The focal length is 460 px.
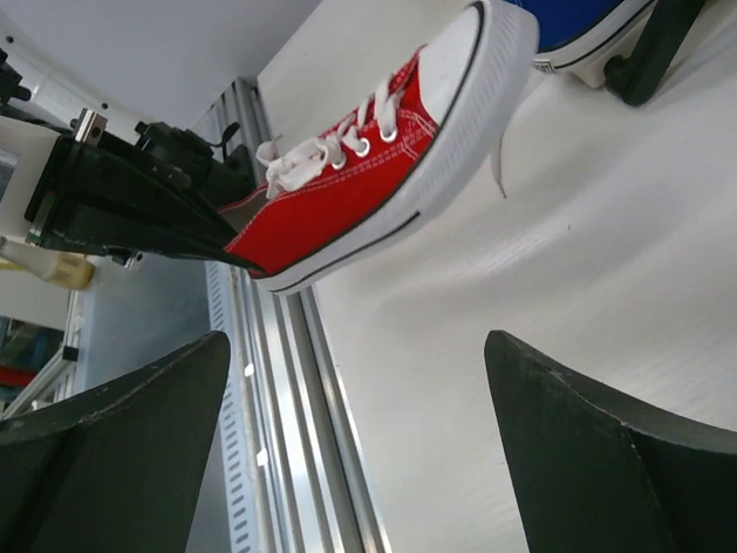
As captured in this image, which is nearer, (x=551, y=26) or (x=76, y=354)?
(x=551, y=26)

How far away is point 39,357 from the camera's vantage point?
10.704 feet

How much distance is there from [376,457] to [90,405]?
29.7 centimetres

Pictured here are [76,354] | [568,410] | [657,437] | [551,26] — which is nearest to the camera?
[657,437]

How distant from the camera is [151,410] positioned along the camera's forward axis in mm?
94

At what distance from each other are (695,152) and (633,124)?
1.85 inches

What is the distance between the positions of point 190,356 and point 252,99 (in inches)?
29.46

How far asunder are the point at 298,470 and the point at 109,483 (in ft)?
1.14

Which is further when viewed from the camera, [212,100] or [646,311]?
[212,100]

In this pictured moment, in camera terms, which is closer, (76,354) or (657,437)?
(657,437)

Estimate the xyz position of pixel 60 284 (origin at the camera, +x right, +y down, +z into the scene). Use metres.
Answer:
(-0.613, 0.015, 0.902)

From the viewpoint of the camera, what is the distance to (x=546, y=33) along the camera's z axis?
305mm

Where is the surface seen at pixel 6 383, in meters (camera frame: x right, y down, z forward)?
(-2.442, 0.723, 3.050)

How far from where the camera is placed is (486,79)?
184mm

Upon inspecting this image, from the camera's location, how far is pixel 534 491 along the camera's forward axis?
0.351ft

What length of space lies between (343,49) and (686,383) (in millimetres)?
553

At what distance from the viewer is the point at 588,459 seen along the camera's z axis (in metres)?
0.08

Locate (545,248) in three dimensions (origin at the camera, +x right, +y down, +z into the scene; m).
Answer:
(0.125, -0.019, 0.323)

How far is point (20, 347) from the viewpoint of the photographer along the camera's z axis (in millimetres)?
3217

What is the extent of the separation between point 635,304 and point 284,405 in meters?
0.31

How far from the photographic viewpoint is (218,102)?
837 mm

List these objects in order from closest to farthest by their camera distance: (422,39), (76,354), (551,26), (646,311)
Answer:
(646,311)
(551,26)
(422,39)
(76,354)

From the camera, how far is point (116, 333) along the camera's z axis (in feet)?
2.52
